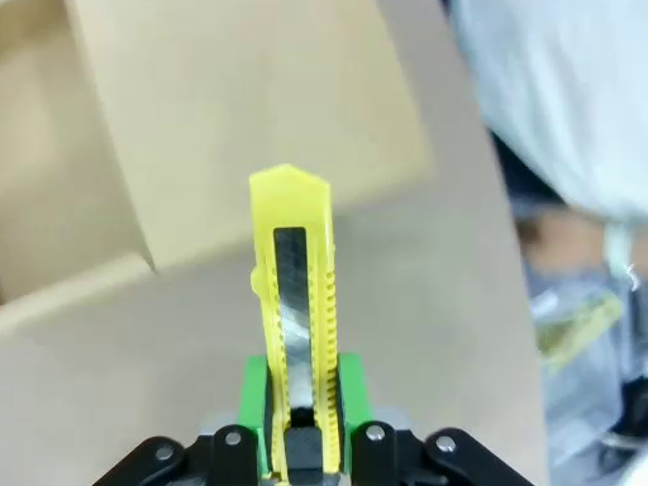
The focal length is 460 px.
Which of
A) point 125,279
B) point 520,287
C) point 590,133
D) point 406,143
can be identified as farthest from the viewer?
point 520,287

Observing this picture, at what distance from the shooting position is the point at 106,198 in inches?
13.66

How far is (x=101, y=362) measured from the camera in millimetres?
360

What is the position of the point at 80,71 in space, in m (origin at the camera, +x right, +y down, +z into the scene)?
(-0.205, -0.148, 0.334)

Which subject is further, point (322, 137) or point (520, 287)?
point (520, 287)

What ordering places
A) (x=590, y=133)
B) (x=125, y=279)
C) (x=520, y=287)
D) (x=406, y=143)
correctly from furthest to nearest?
(x=520, y=287)
(x=590, y=133)
(x=406, y=143)
(x=125, y=279)

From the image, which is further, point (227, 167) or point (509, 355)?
point (509, 355)

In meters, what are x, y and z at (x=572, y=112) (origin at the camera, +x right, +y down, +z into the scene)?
(0.218, -0.115, 0.351)

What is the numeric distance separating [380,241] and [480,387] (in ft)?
0.558

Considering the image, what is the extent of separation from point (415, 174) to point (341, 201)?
5.7cm

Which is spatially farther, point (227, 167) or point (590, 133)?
point (590, 133)

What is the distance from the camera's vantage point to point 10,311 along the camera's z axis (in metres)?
0.262

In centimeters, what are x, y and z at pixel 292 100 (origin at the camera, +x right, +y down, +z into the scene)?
(-1.9, -9.1, 28.5)

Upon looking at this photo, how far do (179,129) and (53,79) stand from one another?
171 millimetres

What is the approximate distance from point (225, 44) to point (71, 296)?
0.192 meters

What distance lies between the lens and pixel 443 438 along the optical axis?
100 mm

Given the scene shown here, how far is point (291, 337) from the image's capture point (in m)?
0.130

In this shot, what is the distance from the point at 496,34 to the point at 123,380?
464 millimetres

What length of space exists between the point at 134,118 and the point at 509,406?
406mm

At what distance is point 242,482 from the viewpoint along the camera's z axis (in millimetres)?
86

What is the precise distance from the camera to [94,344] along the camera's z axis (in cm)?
35.8

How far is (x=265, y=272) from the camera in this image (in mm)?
124

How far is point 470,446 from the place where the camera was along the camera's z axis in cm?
9.7
